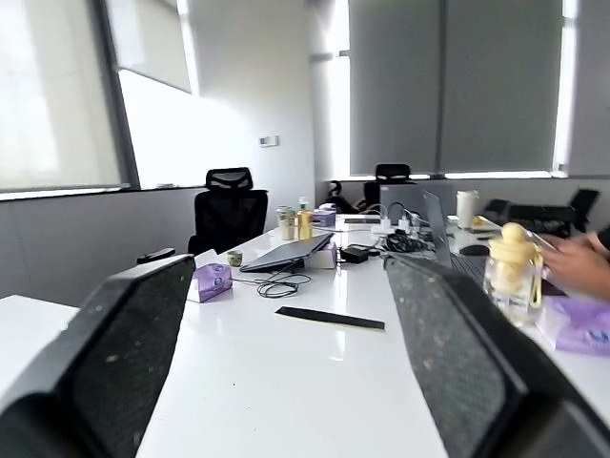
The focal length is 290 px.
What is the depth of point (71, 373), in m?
0.050
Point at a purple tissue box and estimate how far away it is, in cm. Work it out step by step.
Pixel: (213, 279)
Endpoints: (201, 267), (215, 295)
Span in pixels = sqrt((215 - 201)^2 + (295 - 267)^2) = 31 px
Real span: about 7.6 cm
Depth = focal length * real span / span in pixels = 290 * 7.6 / 31 = 71.1 cm
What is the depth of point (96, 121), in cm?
164.5
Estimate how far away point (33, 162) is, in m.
1.349
